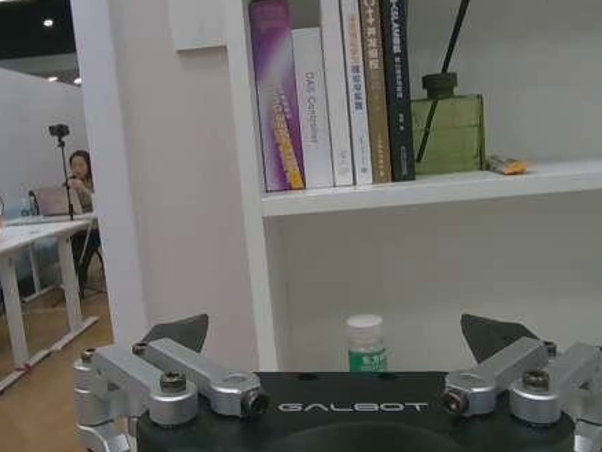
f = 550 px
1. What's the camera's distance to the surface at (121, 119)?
0.760 meters
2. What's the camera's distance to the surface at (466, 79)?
0.740 meters
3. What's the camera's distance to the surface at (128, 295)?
0.801 meters
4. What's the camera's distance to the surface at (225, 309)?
0.809 meters
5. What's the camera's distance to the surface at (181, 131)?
0.768 meters
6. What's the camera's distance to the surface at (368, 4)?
0.548 meters
